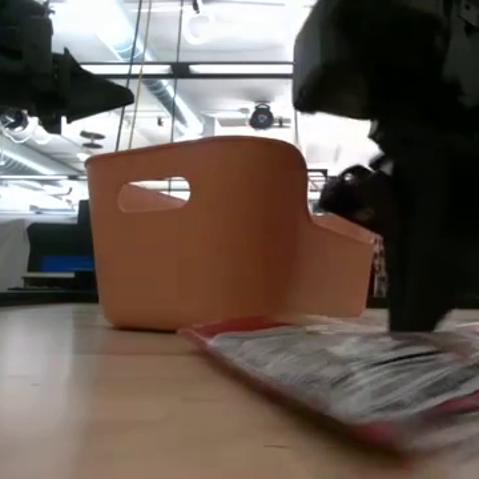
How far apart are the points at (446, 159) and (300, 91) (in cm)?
7.0
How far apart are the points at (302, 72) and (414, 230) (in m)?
0.083
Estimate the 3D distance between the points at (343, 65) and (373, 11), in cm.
2.3
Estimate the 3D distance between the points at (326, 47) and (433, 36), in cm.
4.6
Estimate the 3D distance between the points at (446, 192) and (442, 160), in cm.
1.3
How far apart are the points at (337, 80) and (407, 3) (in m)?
0.041
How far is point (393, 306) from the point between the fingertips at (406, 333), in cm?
1.2
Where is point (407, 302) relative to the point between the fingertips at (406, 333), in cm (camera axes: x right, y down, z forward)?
-0.1, -1.3, -0.4
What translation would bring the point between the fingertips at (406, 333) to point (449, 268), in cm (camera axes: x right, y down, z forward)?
1.6, -2.6, -0.2
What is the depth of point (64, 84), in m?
0.429
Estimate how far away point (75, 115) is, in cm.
47.7
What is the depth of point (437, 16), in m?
0.159
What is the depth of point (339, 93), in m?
0.194
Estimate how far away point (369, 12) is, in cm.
15.8
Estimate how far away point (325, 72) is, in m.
0.178
